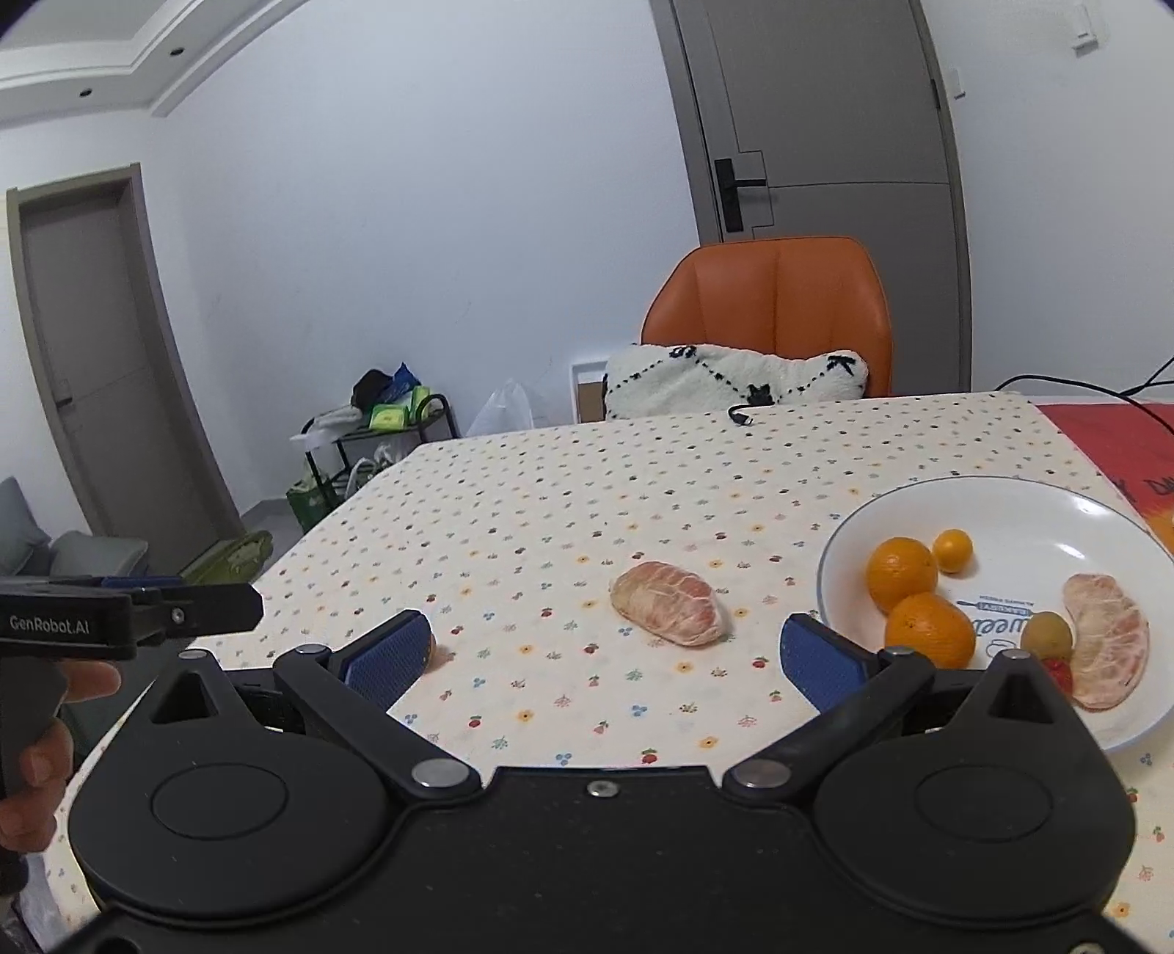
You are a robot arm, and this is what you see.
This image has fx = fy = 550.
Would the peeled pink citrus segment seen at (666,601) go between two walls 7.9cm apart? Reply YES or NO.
YES

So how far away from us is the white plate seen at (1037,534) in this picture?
The camera is 24.6cm from the white plate seen at (1037,534).

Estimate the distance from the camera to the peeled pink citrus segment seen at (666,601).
28.5cm, roughly.

